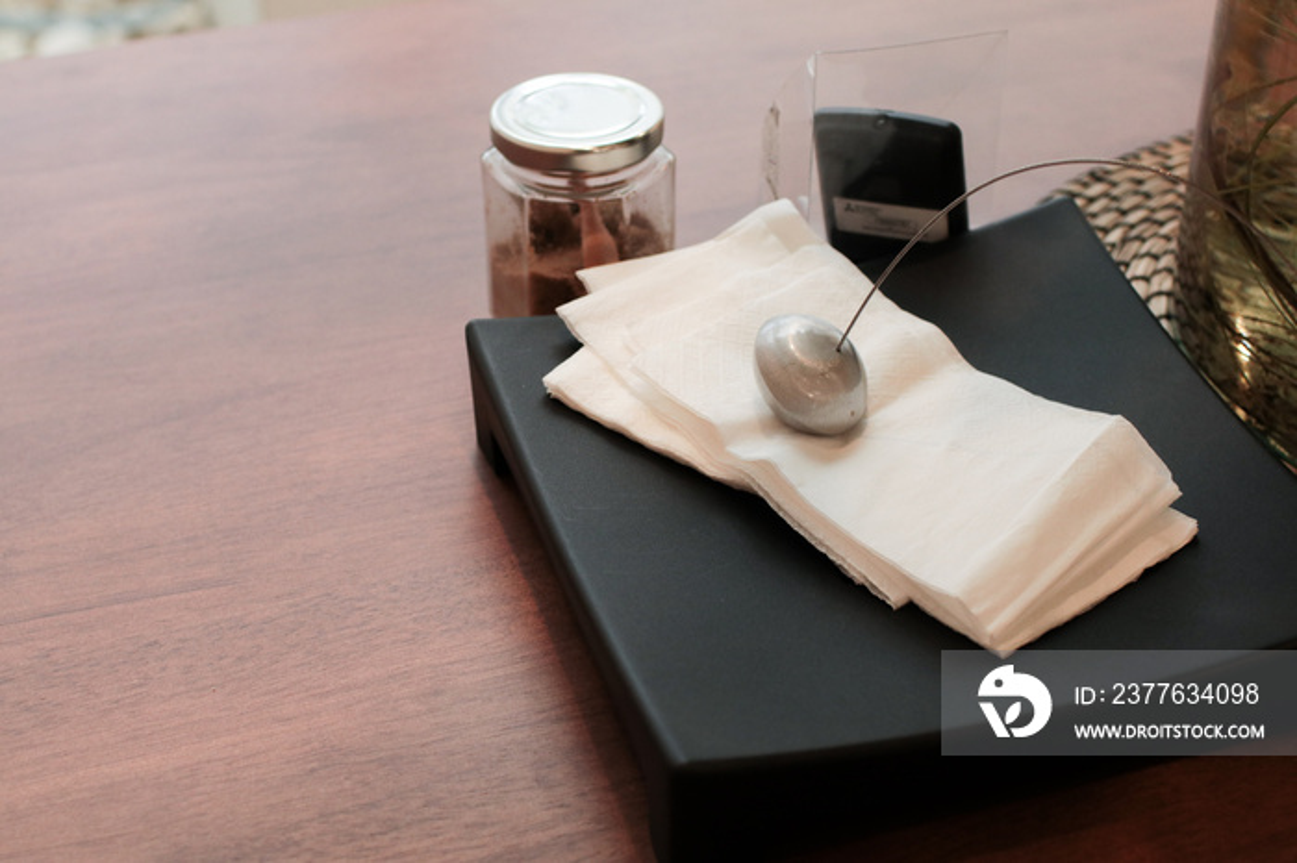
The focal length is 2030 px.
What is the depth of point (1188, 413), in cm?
61.0
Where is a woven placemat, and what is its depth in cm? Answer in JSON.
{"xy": [1138, 217], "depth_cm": 73.8}
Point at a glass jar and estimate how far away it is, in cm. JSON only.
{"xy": [571, 186], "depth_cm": 66.8}
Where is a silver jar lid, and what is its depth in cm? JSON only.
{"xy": [577, 123], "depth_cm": 65.6}
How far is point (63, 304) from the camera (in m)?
0.73
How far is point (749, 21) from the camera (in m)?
0.93
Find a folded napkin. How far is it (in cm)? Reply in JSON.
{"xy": [918, 452], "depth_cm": 58.7}
